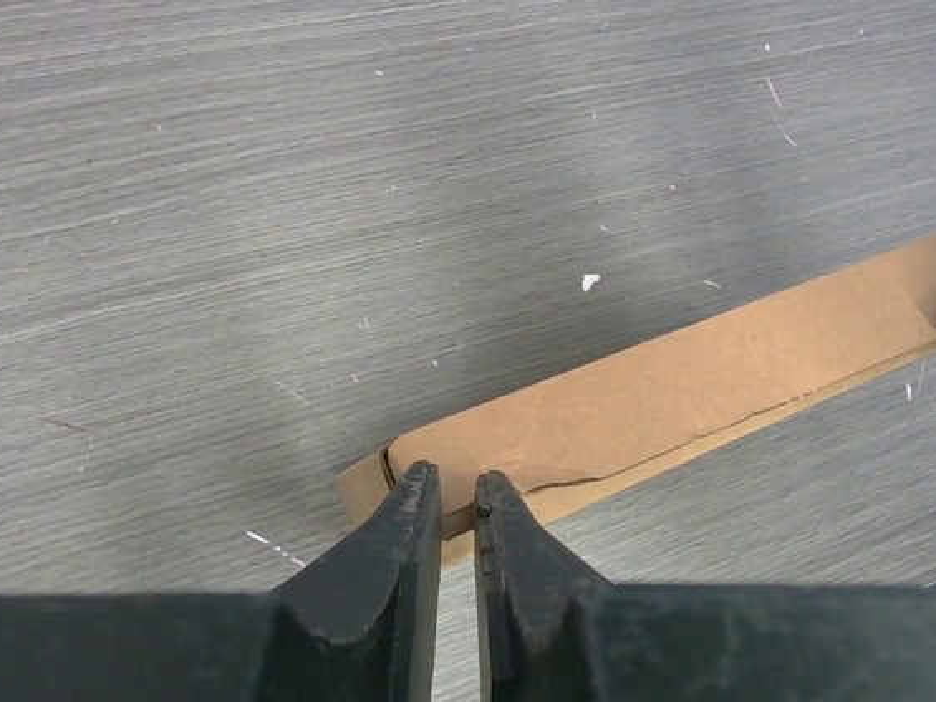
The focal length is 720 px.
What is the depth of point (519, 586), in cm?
8.5
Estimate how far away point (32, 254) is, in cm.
26.9
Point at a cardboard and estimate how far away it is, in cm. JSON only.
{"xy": [603, 426], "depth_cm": 16.7}
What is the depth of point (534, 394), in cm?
16.8
